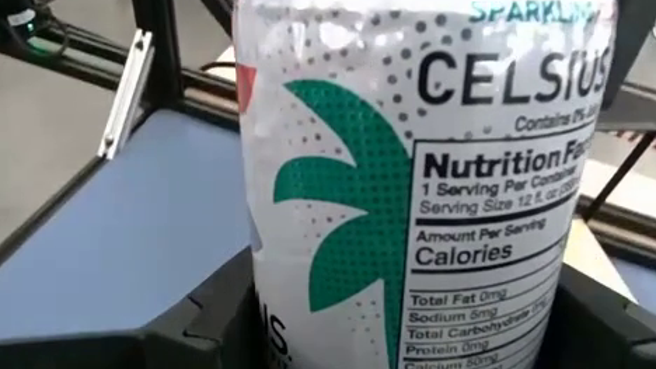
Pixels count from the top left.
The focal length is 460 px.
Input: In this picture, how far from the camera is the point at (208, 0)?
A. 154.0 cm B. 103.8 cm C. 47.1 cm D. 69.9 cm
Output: C
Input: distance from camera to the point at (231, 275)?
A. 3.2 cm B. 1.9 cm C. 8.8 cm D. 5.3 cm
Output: C
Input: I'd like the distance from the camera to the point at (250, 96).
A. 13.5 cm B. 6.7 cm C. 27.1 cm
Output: B
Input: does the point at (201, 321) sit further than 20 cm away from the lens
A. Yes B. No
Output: B
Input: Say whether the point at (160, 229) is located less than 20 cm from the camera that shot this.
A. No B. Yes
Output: A
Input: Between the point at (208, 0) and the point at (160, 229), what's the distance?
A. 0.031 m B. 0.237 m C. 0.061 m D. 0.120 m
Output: B
